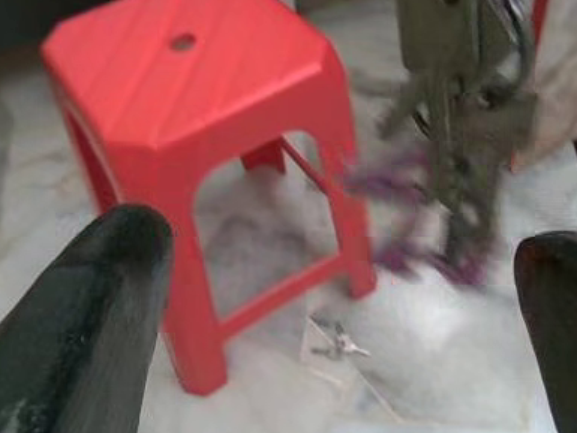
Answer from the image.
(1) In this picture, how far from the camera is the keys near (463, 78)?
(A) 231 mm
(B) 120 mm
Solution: (B) 120 mm
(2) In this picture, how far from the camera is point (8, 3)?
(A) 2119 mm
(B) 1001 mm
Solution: (B) 1001 mm
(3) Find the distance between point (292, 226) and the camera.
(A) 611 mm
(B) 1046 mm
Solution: (B) 1046 mm
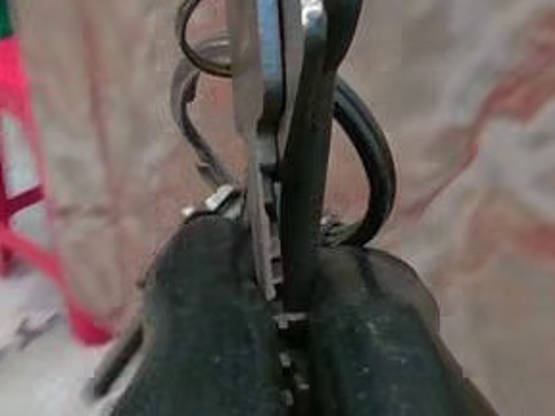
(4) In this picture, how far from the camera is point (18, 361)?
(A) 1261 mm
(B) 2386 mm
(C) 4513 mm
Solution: (A) 1261 mm
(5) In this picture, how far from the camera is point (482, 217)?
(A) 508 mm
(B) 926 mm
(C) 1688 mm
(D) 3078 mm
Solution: (A) 508 mm
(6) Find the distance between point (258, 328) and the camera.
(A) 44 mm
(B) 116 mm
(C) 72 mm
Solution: (C) 72 mm
